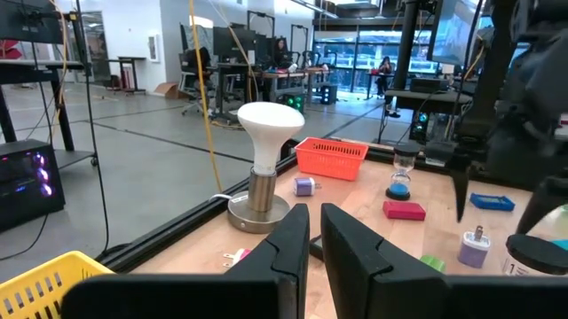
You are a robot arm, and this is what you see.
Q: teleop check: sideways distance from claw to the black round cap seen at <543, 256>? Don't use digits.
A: right twenty centimetres
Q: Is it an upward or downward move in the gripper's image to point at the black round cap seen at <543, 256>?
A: down
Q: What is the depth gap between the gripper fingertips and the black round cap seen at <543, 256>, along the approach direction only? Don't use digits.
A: ten centimetres
